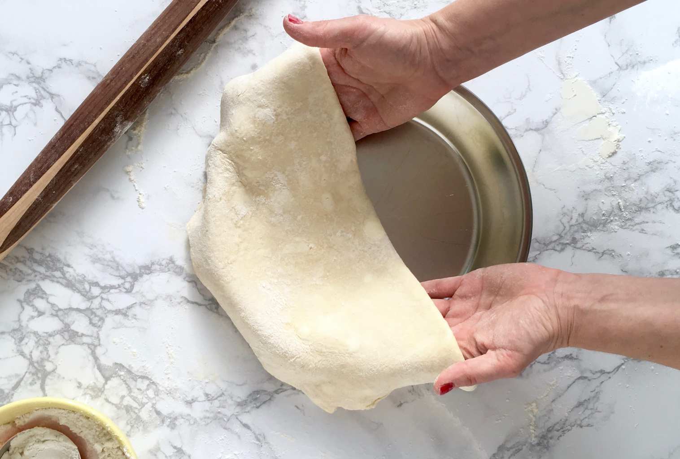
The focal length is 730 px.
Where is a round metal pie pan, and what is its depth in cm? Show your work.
Position in the image: (449, 189)
Edge pixels: (412, 119), (490, 265)
Apparent size = sqrt((490 - 412)^2 + (265 - 119)^2) = 166 px
Real size: about 16.0 cm
Depth = focal length * real size / apparent size = 730 * 16.0 / 166 = 70.4 cm
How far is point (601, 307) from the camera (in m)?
0.60
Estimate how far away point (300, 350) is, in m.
0.63
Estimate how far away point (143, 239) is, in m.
0.71
